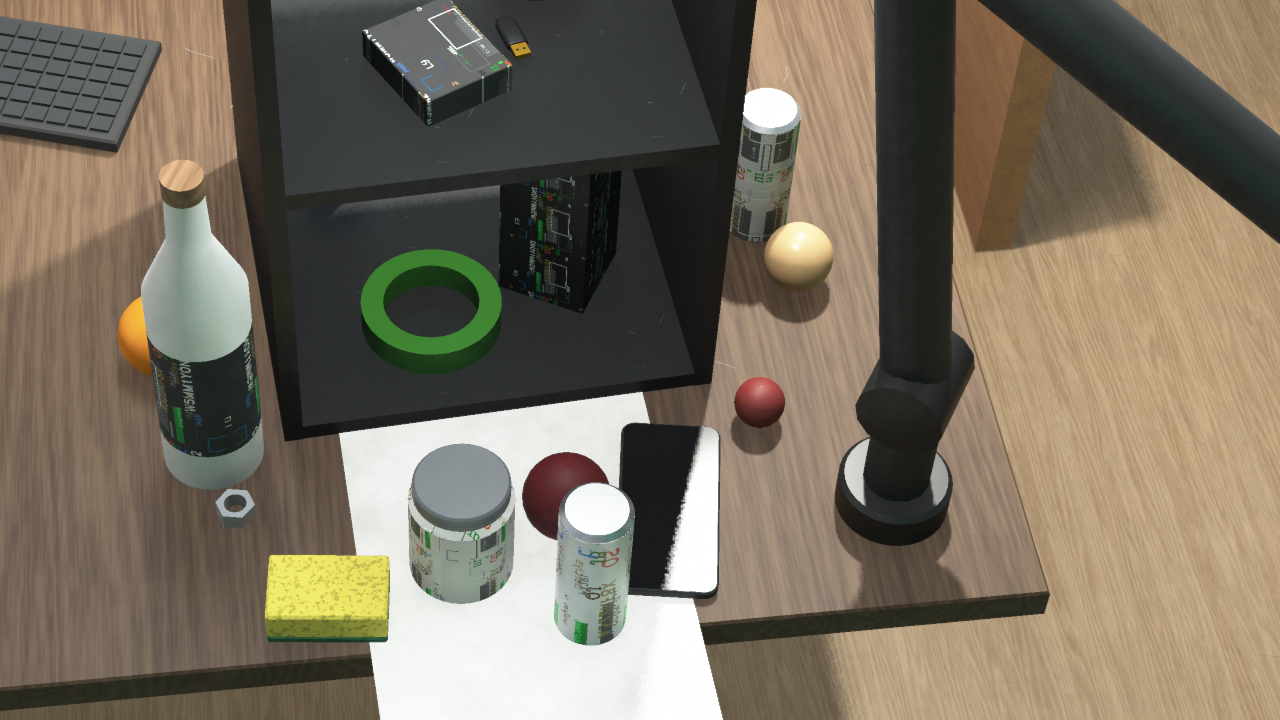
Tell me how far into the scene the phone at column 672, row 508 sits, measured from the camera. about 192cm
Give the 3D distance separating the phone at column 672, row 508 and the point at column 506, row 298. about 24cm
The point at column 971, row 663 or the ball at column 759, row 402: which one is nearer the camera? the ball at column 759, row 402
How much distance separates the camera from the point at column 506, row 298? about 204cm
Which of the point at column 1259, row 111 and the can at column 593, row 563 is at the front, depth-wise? the can at column 593, row 563
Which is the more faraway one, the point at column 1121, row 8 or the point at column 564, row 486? the point at column 564, row 486
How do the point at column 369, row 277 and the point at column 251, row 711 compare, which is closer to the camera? the point at column 369, row 277
